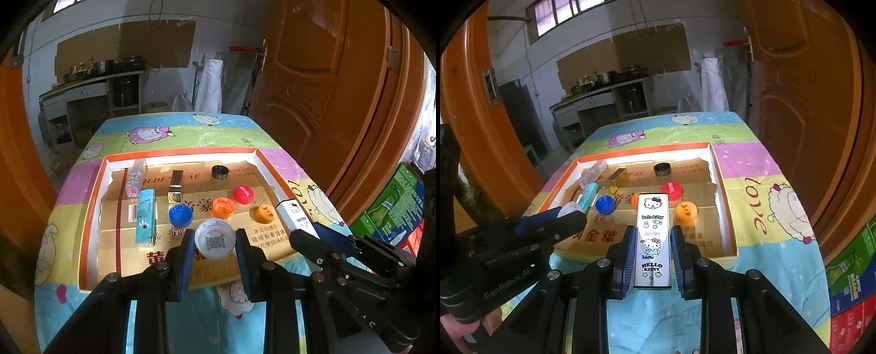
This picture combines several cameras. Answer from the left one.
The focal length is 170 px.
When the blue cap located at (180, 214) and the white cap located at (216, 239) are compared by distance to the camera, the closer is the white cap.
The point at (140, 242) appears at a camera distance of 0.17 m.
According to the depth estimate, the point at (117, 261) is 0.16 m from the camera.
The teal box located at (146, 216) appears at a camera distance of 0.19 m.
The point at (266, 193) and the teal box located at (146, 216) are 0.19 m apart.
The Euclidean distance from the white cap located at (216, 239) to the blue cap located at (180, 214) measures 0.10 m.
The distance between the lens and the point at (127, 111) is 1.40 m.
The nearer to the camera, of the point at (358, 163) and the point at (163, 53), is the point at (358, 163).
